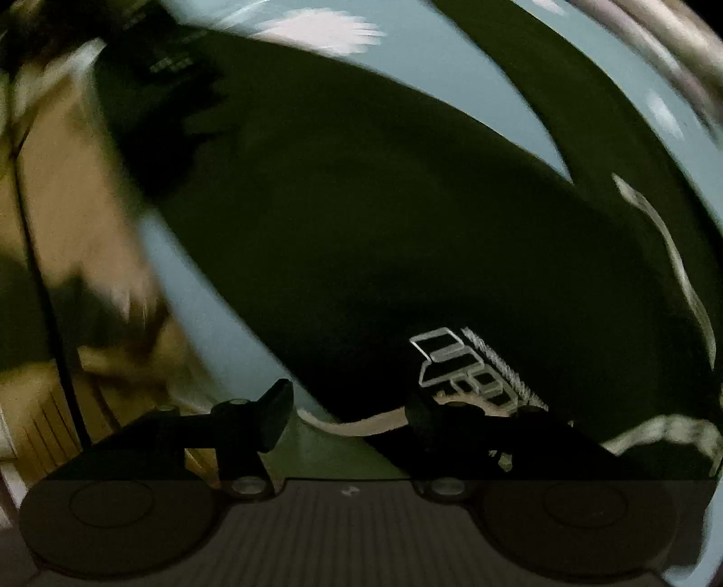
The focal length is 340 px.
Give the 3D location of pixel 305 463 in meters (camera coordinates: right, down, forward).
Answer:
(-0.029, 0.082, 0.167)

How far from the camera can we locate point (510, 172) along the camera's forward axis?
222mm

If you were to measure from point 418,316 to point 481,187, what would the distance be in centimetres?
10.9

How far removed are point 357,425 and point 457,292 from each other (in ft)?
0.313

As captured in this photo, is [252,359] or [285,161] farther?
[285,161]

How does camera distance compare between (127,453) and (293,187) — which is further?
(293,187)

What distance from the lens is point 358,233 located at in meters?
0.201

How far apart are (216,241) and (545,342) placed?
216 millimetres

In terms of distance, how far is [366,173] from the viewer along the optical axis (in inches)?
8.41

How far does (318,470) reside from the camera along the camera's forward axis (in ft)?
0.542

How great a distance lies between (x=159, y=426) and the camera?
79 mm

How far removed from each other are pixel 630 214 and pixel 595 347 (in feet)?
0.475

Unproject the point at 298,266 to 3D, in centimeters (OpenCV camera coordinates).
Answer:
(-3.6, -2.6, 19.4)

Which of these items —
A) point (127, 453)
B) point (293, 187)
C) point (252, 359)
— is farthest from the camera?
point (293, 187)

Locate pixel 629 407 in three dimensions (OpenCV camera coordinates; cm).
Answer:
(18.8, 6.7, 17.0)

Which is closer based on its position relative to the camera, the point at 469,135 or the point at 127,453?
the point at 127,453

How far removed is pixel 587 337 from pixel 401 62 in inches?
11.30

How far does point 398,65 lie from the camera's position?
25.4 cm

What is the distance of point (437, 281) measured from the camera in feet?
0.639

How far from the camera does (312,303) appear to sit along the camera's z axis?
18.8cm

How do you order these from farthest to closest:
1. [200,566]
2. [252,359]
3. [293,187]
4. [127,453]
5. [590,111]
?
[590,111] > [293,187] > [252,359] > [127,453] > [200,566]

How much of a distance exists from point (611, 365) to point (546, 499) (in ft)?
0.619

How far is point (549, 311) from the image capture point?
19.2cm
